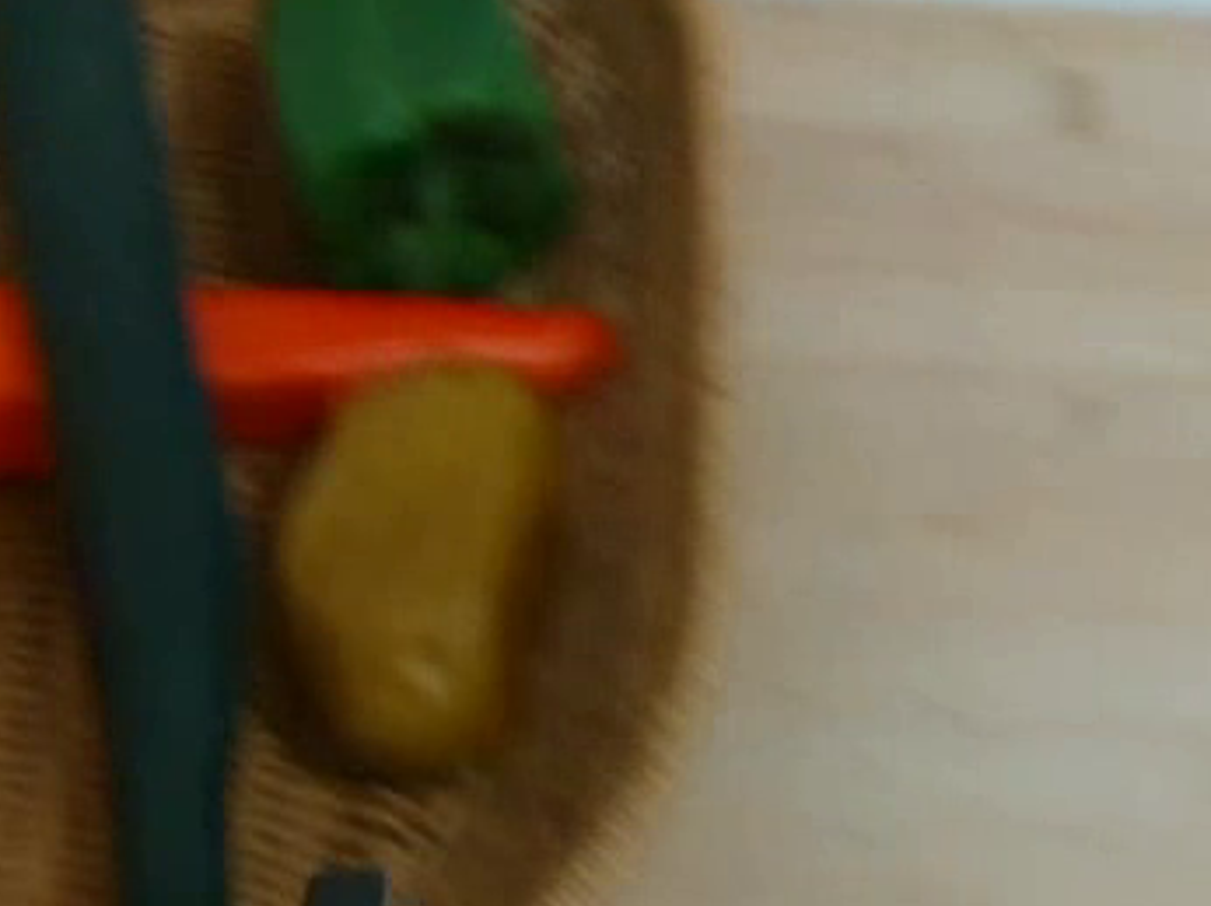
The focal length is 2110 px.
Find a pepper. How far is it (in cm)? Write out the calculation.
Position in the image: (414, 106)
Edges: (287, 159), (536, 66)
Span in the image = √((536 − 287)² + (159 − 66)²) = 266 px
True span ≈ 6.1 cm
Distance from the camera = focal length × true span ÷ span in the image = 2110 × 6.1 ÷ 266 = 48.4 cm
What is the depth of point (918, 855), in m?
0.46
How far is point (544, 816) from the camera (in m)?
0.44
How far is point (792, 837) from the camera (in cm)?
46.4
